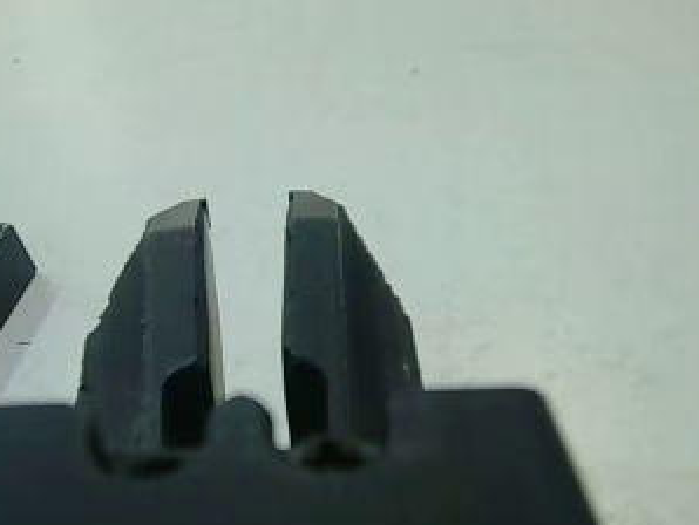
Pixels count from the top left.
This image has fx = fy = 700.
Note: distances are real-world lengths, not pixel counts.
> Distance from pixel x=17, y=266 to pixel x=85, y=317? Answer in a sentence.
The distance separating pixel x=85, y=317 and pixel x=17, y=266 is roughly 3.3 centimeters.
> Distance from pixel x=369, y=50 to pixel x=268, y=273? Answer in a sentence.
The distance separating pixel x=268, y=273 and pixel x=369, y=50 is roughly 15.3 centimeters.
> Distance from pixel x=662, y=348 to pixel x=660, y=345? Answer in a sentence.
The distance separating pixel x=660, y=345 and pixel x=662, y=348 is roughly 0.1 centimeters.
